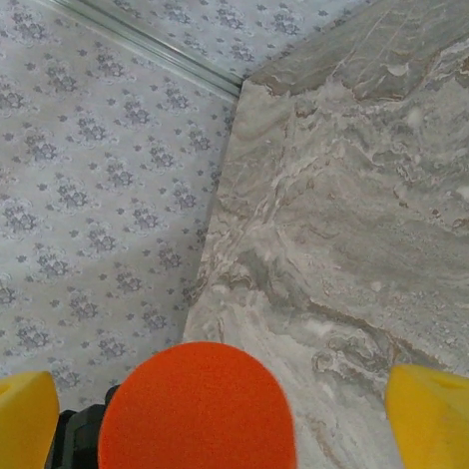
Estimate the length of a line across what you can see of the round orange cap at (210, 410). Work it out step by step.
Real span ~ 4.9 cm
Edges: (107, 410), (290, 410)
Span in pixels = 290 - 107 = 183 px
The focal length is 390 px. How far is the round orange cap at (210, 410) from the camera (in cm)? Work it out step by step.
Distance = focal length * real span / span in pixels = 390 * 4.9 / 183 = 10.4 cm
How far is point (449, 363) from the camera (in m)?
0.30
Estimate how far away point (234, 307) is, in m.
0.56
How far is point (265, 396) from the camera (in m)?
0.10
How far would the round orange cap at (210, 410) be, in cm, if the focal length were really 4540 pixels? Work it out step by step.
Distance = focal length * real span / span in pixels = 4540 * 4.9 / 183 = 121.6 cm
